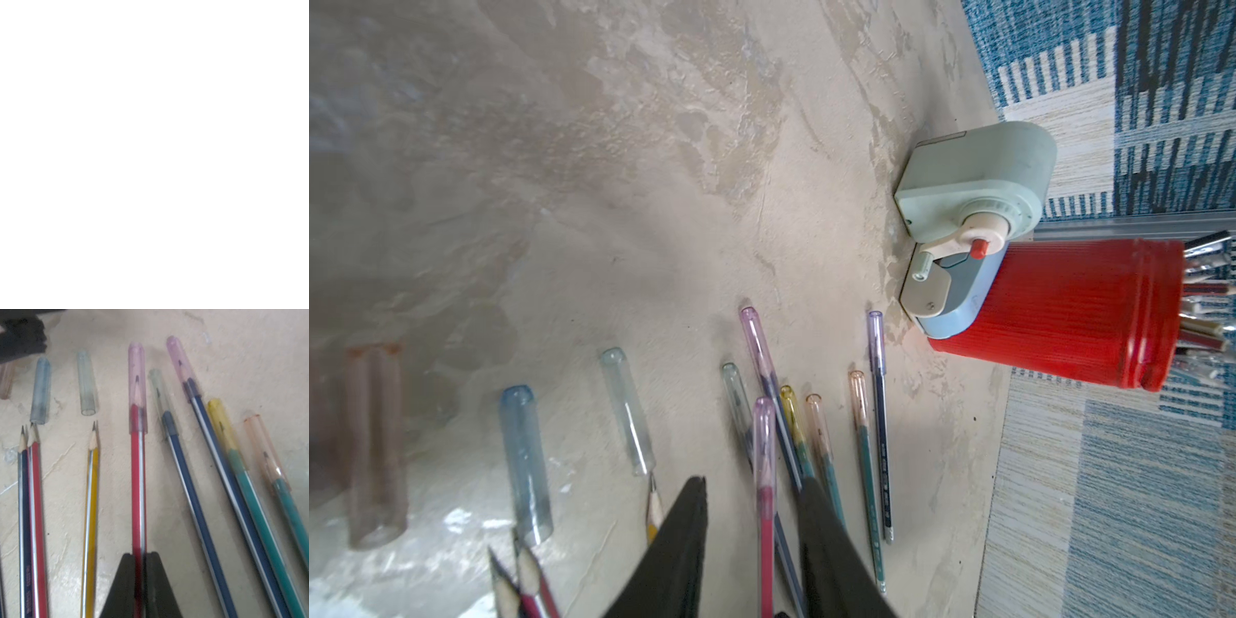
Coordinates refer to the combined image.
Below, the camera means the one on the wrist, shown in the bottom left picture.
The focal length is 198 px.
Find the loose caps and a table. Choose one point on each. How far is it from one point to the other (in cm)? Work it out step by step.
Loose caps: pixel (40, 390), depth ~ 14.7 cm
Table: pixel (273, 326), depth ~ 14.3 cm
Difference across the image ~ 17.5 cm
Depth difference = 14.7 - 14.3 = 0.4 cm
Total distance = sqrt(difference across the image**2 + depth difference**2) = sqrt(17.5**2 + 0.4**2) = 17.5 cm
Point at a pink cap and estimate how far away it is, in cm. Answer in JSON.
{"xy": [137, 381], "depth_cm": 14.4}
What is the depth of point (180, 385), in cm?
14.2
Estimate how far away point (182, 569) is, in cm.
12.0
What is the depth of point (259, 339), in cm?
14.2
